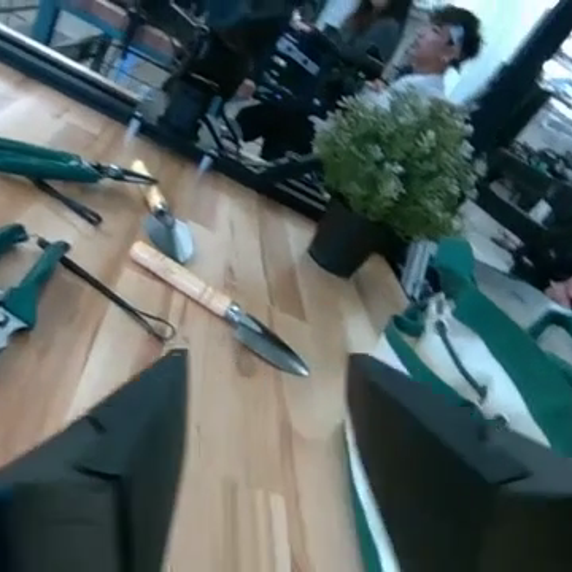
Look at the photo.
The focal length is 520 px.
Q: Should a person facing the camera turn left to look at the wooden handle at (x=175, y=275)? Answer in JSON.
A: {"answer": "no"}
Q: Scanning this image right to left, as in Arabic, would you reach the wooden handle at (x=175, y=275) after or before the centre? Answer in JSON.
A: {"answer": "after"}
